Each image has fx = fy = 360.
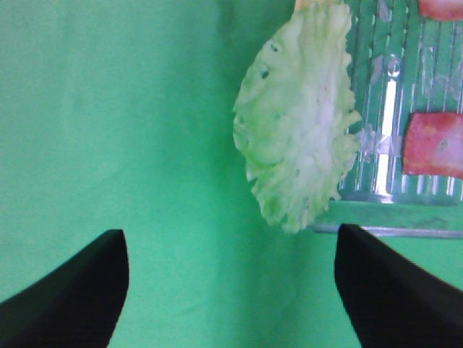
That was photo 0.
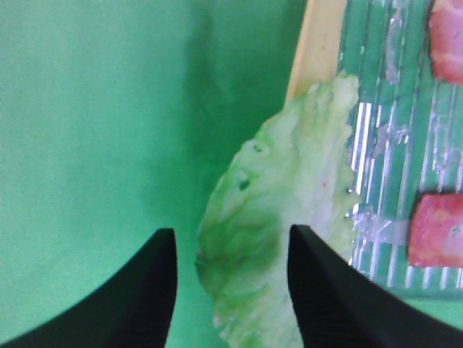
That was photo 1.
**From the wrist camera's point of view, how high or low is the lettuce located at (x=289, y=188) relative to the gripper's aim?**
Moving 18 mm up aligns it.

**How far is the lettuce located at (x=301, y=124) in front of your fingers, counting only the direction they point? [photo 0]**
75 mm more.

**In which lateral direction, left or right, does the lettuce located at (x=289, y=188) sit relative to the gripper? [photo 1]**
Right for the lettuce located at (x=289, y=188).

